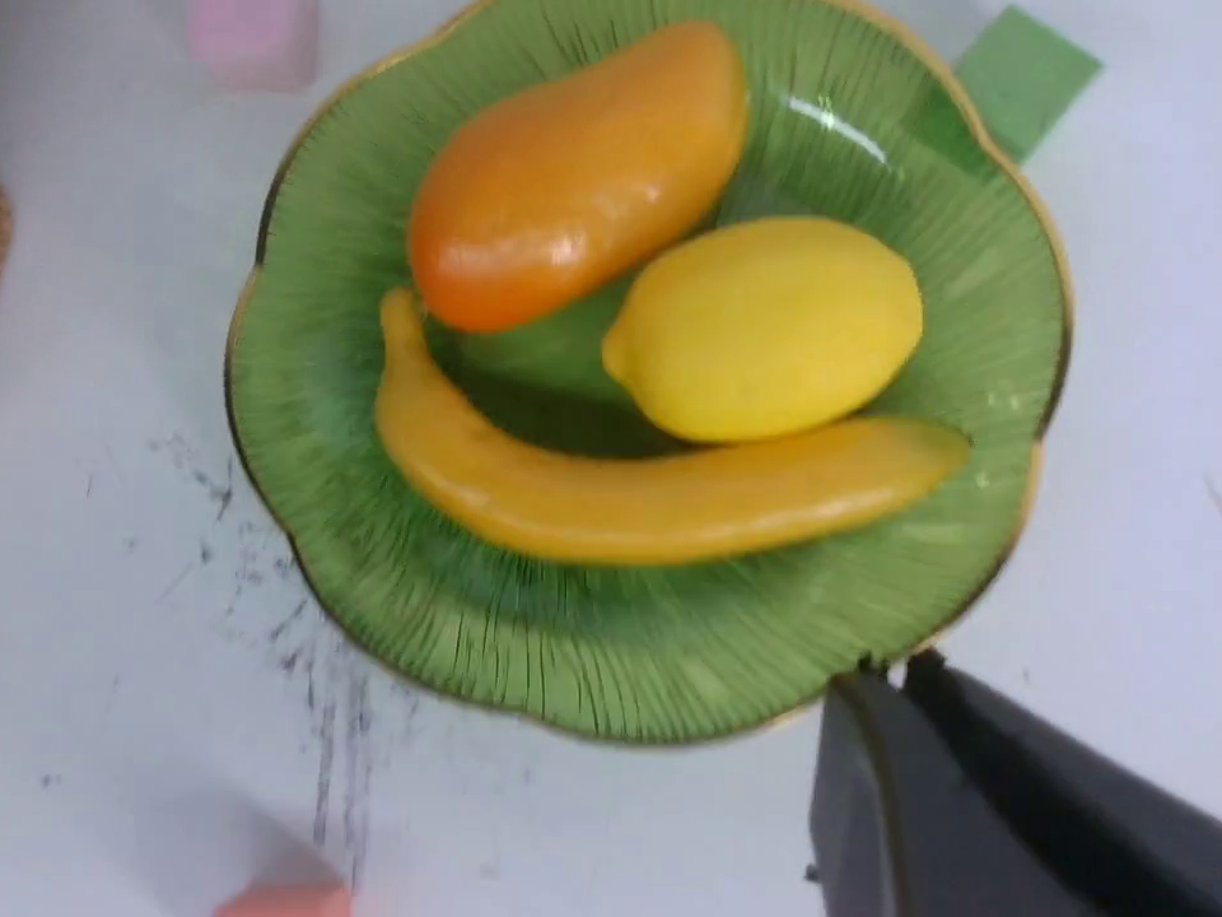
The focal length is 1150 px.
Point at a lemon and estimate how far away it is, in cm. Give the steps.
Pixel: (766, 333)
Endpoints: (609, 375), (917, 283)
Size in the image = √((917 - 609)² + (375 - 283)²) = 321 px
True size ≈ 8.6 cm
Distance from the camera = focal length · true size / size in the image = 1150 · 8.6 / 321 = 30.8 cm
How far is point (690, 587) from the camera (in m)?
0.360
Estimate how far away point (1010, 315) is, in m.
0.329
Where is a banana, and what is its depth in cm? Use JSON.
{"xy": [744, 498], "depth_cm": 32.4}
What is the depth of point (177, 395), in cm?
41.9
